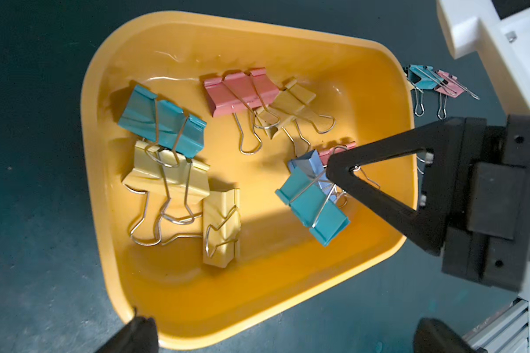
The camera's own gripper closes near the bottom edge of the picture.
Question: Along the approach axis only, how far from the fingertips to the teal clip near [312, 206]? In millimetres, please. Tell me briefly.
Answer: Still 105 millimetres.

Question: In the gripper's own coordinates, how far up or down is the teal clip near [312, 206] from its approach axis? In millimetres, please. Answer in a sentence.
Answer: The up/down offset of the teal clip near [312, 206] from the tool axis, in the gripper's frame, is 22 millimetres down.

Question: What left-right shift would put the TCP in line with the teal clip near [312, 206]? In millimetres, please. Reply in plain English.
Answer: 17 millimetres right to line up with the teal clip near [312, 206].

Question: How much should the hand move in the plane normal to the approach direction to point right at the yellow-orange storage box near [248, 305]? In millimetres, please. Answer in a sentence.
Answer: The in-plane displacement from the gripper axis to the yellow-orange storage box near [248, 305] amounts to 24 millimetres left and 63 millimetres down.

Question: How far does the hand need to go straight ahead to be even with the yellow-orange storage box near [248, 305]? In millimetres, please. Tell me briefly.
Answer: The yellow-orange storage box near [248, 305]: 64 millimetres.

